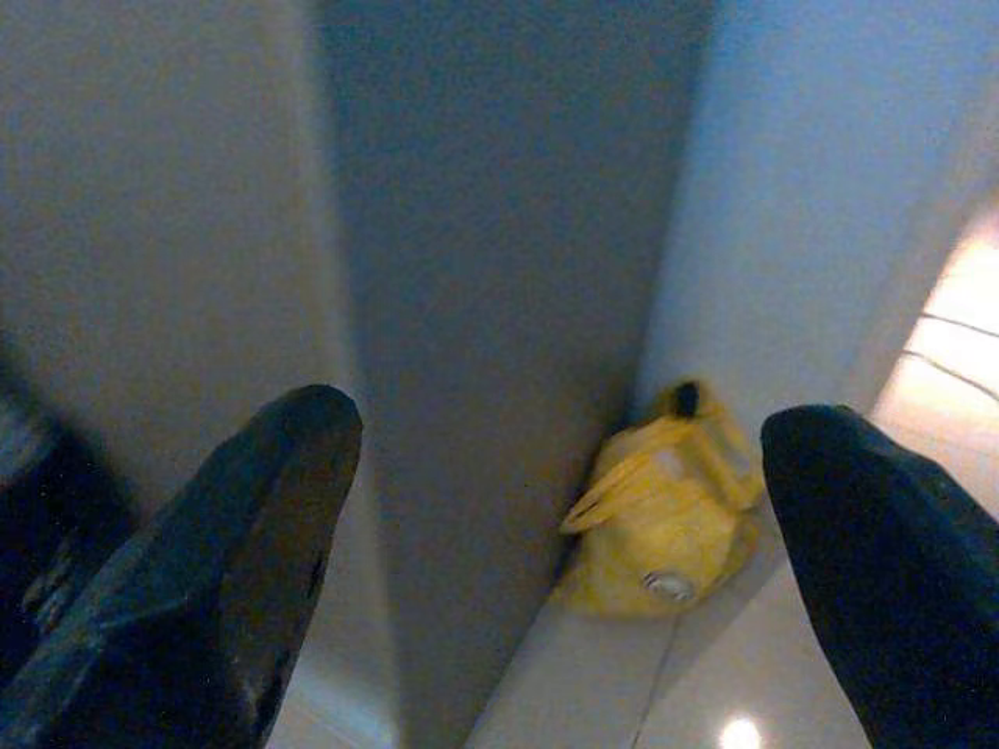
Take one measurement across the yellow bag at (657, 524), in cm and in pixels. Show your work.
True size: about 21.6 cm
Edges: (599, 455), (713, 590)
Size in the image = sqrt((713 - 599)^2 + (590 - 455)^2) = 177 px
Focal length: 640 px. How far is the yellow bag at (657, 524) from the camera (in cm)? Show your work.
Distance = focal length * true size / size in the image = 640 * 21.6 / 177 = 78.1 cm
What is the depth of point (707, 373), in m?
0.95
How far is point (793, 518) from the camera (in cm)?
9.1
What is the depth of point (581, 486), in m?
0.87
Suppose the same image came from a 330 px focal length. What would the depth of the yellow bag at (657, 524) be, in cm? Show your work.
Distance = focal length * true size / size in the image = 330 * 21.6 / 177 = 40.3 cm
